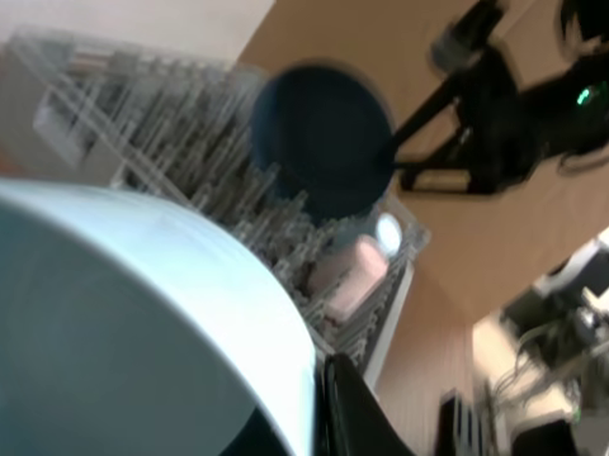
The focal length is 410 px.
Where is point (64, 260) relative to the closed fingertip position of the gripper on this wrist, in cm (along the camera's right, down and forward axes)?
(-6.4, -2.6, 1.2)

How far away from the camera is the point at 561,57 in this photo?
0.755 m

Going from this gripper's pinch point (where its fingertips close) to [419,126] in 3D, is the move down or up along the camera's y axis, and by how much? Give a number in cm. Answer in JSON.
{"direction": "up", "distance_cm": 10.2}

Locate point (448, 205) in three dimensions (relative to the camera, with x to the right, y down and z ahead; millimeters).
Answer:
(316, -48, 893)

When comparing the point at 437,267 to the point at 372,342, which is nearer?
the point at 372,342

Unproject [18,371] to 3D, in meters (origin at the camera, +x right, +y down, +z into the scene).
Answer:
(-0.078, 0.039, 0.114)

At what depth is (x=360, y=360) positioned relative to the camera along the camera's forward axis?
510mm

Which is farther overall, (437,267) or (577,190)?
(437,267)

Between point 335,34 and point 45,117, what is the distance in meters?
0.658

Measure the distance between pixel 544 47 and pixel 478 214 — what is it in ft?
1.133

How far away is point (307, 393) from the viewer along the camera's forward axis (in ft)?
0.243

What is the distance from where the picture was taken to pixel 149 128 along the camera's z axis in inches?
21.18

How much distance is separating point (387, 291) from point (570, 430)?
32.1 cm

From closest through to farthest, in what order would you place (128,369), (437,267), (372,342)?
(128,369)
(372,342)
(437,267)

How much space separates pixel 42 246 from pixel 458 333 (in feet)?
2.727

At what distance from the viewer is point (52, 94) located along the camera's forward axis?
37.2 cm

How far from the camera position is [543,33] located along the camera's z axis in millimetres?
757

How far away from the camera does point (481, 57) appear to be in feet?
0.946

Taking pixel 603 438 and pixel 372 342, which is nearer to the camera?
pixel 603 438

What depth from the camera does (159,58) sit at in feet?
1.754

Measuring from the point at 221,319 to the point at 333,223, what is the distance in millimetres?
495

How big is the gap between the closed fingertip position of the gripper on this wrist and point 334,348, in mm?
432

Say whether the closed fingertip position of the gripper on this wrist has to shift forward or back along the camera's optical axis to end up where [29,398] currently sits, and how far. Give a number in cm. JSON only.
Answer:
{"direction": "forward", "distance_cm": 1.9}

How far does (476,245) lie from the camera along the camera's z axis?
894 mm

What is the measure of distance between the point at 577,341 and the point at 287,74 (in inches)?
106.10

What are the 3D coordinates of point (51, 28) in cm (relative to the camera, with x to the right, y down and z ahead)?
(-32.3, -25.5, 53.4)

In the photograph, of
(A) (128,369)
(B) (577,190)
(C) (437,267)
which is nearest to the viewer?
(A) (128,369)
